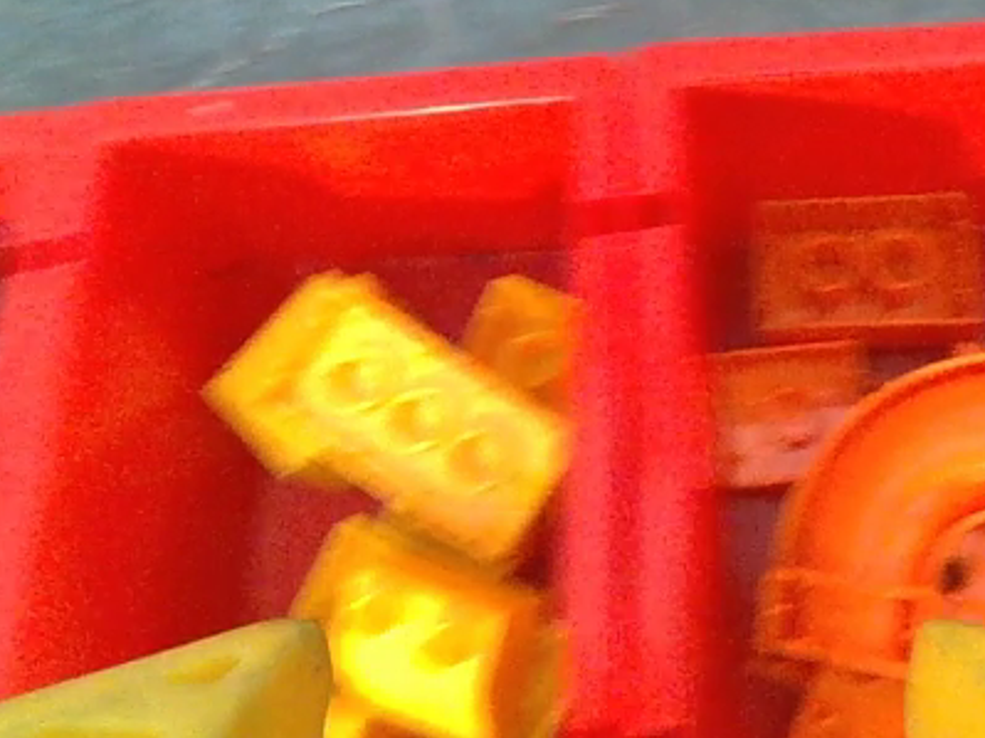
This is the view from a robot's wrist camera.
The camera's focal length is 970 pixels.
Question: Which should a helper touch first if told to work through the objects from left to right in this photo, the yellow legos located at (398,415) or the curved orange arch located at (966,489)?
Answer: the yellow legos

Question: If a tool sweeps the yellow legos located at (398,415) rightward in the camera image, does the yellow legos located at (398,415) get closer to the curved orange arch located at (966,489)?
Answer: yes

